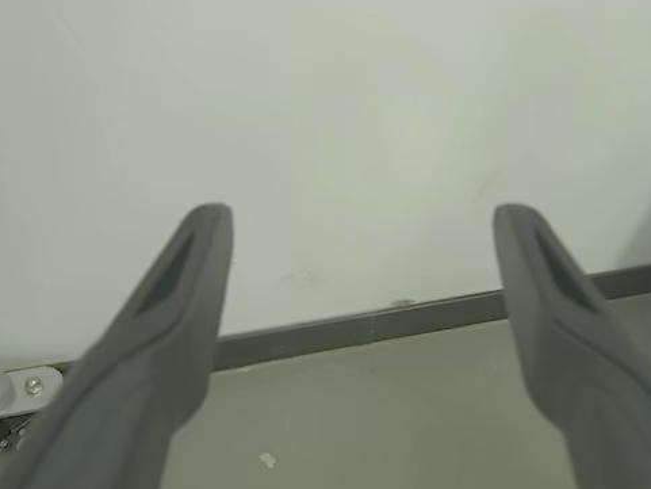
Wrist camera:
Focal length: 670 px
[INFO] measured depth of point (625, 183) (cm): 64
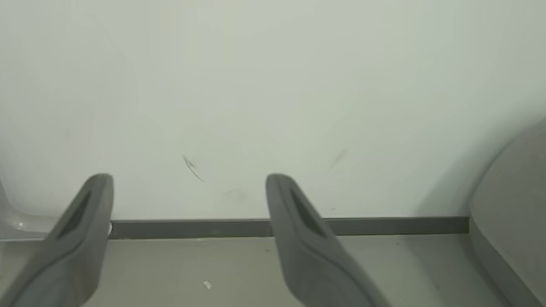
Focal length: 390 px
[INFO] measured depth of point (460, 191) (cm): 80
